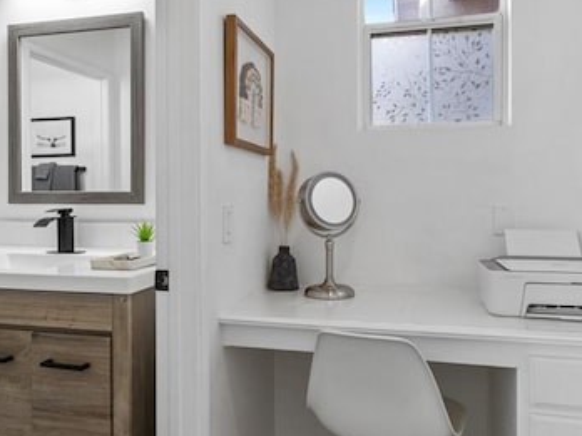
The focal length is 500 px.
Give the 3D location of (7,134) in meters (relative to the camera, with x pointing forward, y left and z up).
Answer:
(2.38, 1.30, 0.39)

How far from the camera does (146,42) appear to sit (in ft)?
7.13

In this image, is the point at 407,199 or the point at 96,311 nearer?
the point at 96,311

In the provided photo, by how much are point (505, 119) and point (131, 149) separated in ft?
5.20

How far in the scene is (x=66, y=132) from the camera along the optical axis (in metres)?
2.27

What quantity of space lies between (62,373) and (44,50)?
1475mm

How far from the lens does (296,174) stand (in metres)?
2.22

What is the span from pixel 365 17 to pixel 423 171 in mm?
742

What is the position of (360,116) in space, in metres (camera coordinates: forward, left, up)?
(2.19, -0.31, 0.45)

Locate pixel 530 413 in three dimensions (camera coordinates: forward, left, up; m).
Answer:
(1.37, -0.66, -0.54)

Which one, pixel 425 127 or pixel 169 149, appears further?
pixel 425 127

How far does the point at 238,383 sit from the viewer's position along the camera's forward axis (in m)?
1.77

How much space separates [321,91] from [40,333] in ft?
4.67

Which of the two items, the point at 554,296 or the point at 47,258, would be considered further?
the point at 47,258

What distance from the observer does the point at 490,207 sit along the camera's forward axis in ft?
6.68

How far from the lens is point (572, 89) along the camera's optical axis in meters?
1.94

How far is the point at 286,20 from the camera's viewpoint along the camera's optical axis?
2.23 m

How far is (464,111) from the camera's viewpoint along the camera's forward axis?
2.13 m

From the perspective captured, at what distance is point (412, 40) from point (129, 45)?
123cm

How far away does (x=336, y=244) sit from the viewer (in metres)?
2.21

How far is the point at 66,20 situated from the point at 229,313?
1556 millimetres
